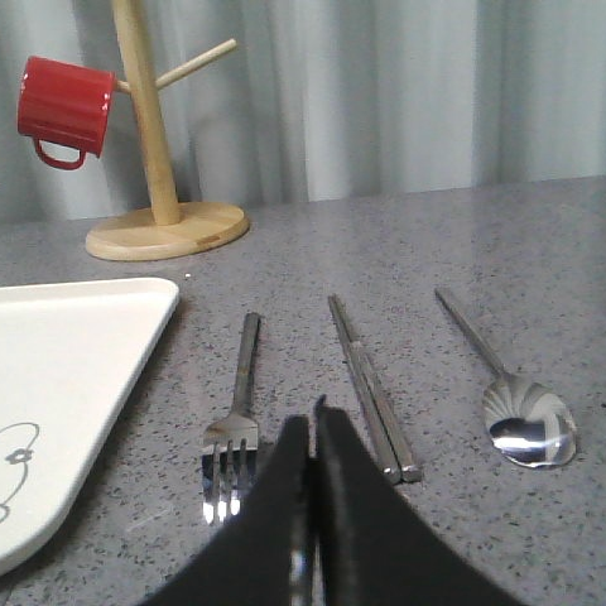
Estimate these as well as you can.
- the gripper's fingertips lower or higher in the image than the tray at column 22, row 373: lower
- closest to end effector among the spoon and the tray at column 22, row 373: the spoon
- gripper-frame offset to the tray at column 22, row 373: left 16.6 centimetres, down 9.9 centimetres and forward 21.8 centimetres
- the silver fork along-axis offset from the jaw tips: 12.8 centimetres
